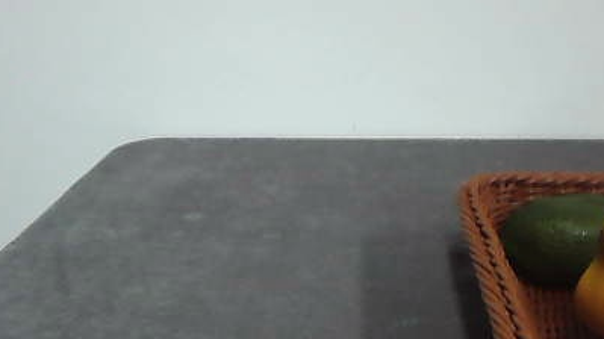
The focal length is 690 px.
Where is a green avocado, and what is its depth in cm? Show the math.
Pixel: (548, 236)
Endpoints: (525, 279), (576, 193)
Apparent span = sqrt((576 - 525)**2 + (279 - 193)**2) = 100 px
True span ~ 6.0 cm
Depth = focal length * true span / apparent span = 690 * 6.0 / 100 = 41.4 cm
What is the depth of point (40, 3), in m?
0.725
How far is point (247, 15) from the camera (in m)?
0.708
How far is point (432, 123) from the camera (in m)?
0.732
